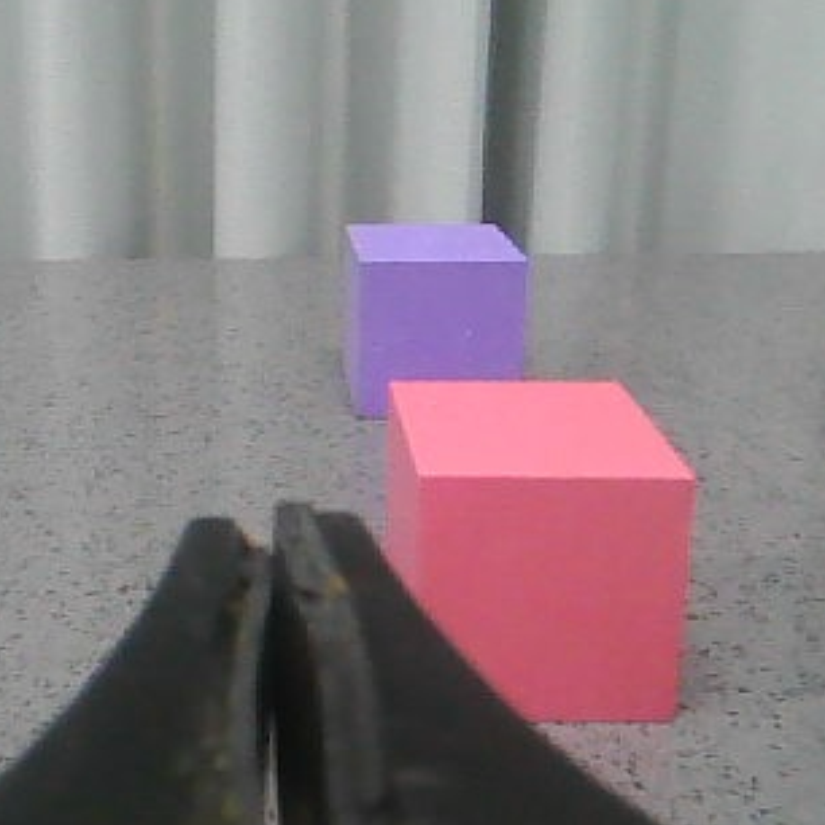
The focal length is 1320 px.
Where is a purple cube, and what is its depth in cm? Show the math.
Pixel: (435, 292)
Edge pixels: (349, 320), (524, 320)
Size in pixels = 524 − 349 = 175 px
Physical size ≈ 6.3 cm
Distance = focal length × physical size / size in pixels = 1320 × 6.3 / 175 = 47.5 cm
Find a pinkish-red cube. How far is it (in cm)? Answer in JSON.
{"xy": [543, 502], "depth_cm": 28.6}
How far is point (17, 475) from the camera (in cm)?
43.3
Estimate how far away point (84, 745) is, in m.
0.080
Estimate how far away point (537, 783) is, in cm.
7.5
